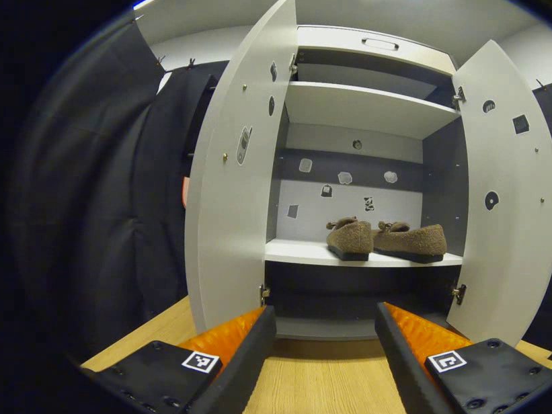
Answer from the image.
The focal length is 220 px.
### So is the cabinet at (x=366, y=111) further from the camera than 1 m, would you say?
No

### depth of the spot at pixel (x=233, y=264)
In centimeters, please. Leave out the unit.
25.7

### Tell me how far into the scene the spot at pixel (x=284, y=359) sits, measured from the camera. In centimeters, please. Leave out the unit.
45.4

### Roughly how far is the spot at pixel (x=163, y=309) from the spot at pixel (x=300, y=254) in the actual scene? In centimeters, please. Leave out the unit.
87.9

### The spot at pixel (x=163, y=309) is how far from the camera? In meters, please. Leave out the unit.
0.839

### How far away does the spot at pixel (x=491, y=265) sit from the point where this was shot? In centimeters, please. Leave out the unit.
23.6

